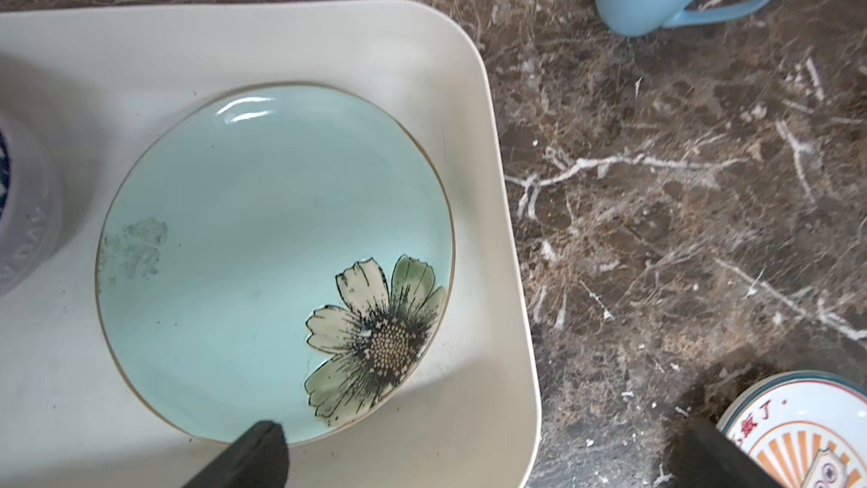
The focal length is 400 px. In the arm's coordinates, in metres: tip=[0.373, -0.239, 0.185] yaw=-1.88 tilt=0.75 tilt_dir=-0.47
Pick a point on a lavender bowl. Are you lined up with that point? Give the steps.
Lavender bowl: pixel (33, 220)
Where the gripper would land if it went straight down: (438, 380)
Gap right in the image ~ -0.203 m
Gap up in the image ~ 0.078 m
Image right, in the arm's axes = (cos(yaw), sin(yaw)) = (cos(-1.88), sin(-1.88)) = (-0.304, -0.953)
Image up, in the arm's axes = (-sin(yaw), cos(yaw)) = (0.953, -0.304)
Move = gap right * image right + gap up * image up = -0.203 * (-0.304, -0.953) + 0.078 * (0.953, -0.304) = (0.136, 0.170) m
New position = tip + move = (0.373, -0.239) + (0.136, 0.170) = (0.509, -0.069) m
Distance to move = sqrt(0.136**2 + 0.170**2) = 0.218 m
Lined up (within 0.02 m)? 0.218 >= 0.02, so no
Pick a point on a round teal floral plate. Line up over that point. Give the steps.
Round teal floral plate: pixel (261, 258)
Where the gripper would land if it went straight down: (438, 380)
Gap right in the image ~ -0.115 m
Gap up in the image ~ 0.071 m
Image right, in the arm's axes = (cos(yaw), sin(yaw)) = (cos(-1.88), sin(-1.88)) = (-0.304, -0.953)
Image up, in the arm's axes = (-sin(yaw), cos(yaw)) = (0.953, -0.304)
Move = gap right * image right + gap up * image up = -0.115 * (-0.304, -0.953) + 0.071 * (0.953, -0.304) = (0.103, 0.088) m
New position = tip + move = (0.373, -0.239) + (0.103, 0.088) = (0.476, -0.151) m
Distance to move = sqrt(0.103**2 + 0.088**2) = 0.135 m
Lined up already (within 0.02 m)? 0.135 >= 0.02, so no
